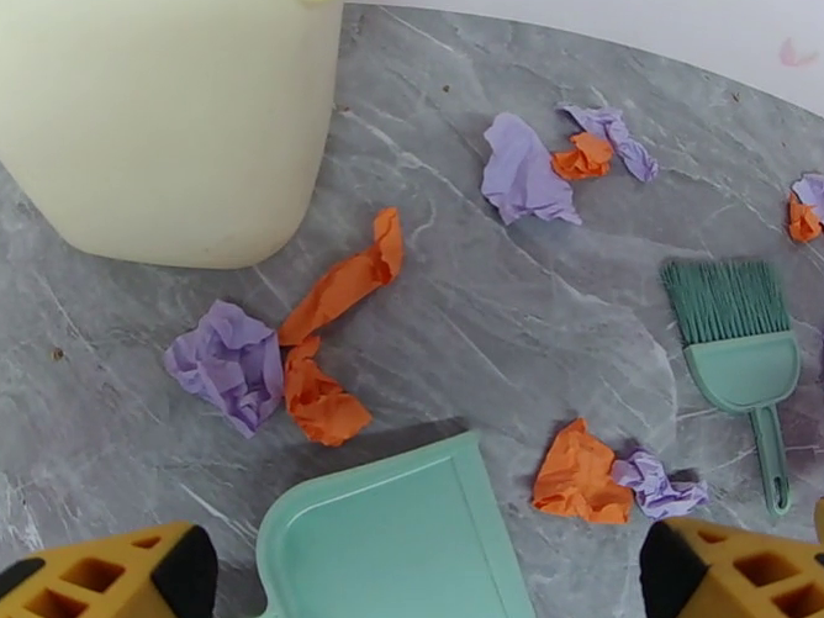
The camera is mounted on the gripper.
1. Could you tell me the side and height adjustment to line the gripper up with the mint-green plastic dustpan near (389, 564)? Reply in plain English.
2.4 cm to the left and 14.3 cm down, then it's aligned.
2. Checking: how far is the mint-green plastic dustpan near (389, 564) from my camera right now? Tell me briefly.
23.6 cm from the camera.
